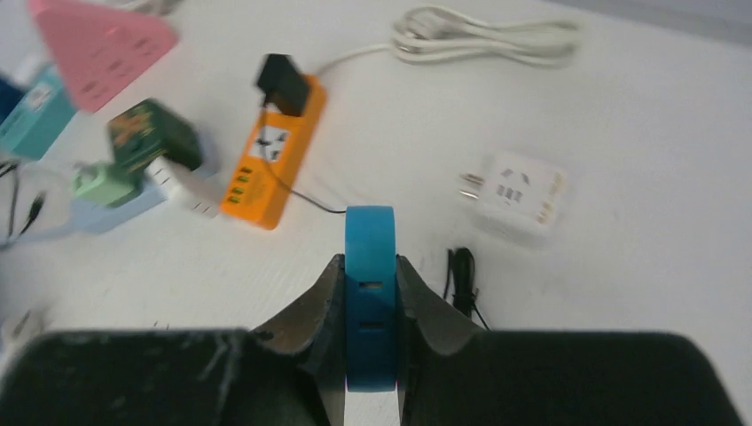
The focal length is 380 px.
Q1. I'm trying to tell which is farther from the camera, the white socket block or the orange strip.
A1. The orange strip.

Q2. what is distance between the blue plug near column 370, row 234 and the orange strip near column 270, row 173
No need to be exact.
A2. ~260 millimetres.

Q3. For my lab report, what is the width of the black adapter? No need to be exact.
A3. ~50 millimetres.

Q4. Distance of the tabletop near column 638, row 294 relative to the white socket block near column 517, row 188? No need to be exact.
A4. ~128 millimetres.

